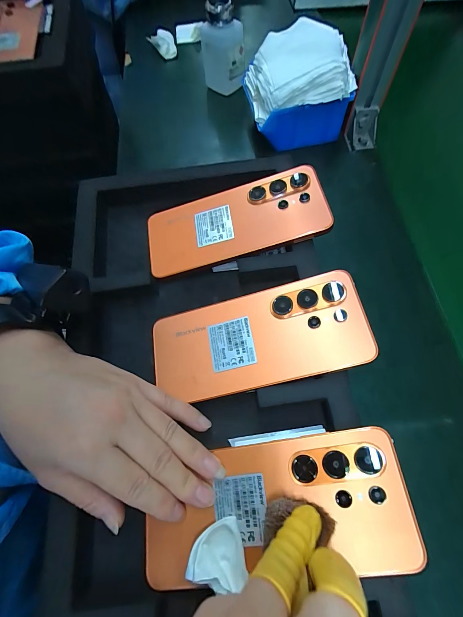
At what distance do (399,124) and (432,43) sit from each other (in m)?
0.202

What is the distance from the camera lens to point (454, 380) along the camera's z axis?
308 mm

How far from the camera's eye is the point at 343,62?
0.368 meters

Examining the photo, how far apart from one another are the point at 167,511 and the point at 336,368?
0.472 feet

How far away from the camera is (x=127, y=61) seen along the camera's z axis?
0.613 m

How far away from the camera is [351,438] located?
7.05 inches

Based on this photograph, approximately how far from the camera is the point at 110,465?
161 mm

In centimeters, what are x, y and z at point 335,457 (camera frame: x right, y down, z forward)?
(6.8, 9.7, 17.5)

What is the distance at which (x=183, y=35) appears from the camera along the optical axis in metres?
0.624

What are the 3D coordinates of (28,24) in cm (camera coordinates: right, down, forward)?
(-26.3, -36.8, 42.3)

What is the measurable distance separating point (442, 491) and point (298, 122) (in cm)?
45.9

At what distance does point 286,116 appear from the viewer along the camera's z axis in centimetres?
39.8

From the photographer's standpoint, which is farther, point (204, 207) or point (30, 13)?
point (30, 13)

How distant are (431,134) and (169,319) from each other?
1112 millimetres

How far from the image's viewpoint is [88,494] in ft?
0.578

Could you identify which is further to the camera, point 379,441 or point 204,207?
point 204,207

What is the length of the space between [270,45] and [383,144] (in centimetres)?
79.8

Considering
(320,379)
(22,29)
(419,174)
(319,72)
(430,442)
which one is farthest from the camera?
(419,174)

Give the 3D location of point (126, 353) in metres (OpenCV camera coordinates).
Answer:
(-0.091, 0.042, 0.259)

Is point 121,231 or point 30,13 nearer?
point 121,231

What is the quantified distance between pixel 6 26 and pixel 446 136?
1092 mm

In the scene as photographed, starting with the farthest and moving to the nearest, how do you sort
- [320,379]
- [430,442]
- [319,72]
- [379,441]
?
1. [319,72]
2. [430,442]
3. [320,379]
4. [379,441]

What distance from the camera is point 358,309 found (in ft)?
0.691
